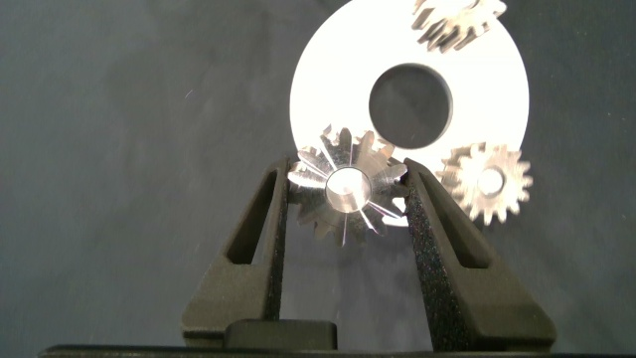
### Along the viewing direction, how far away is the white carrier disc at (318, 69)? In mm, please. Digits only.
188

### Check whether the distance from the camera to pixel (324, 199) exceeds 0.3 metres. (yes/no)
no

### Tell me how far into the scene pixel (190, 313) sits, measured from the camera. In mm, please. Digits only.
66

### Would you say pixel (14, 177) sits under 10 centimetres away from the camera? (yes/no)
no

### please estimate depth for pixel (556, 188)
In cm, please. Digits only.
20.0

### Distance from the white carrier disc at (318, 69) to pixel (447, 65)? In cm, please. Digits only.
7.6

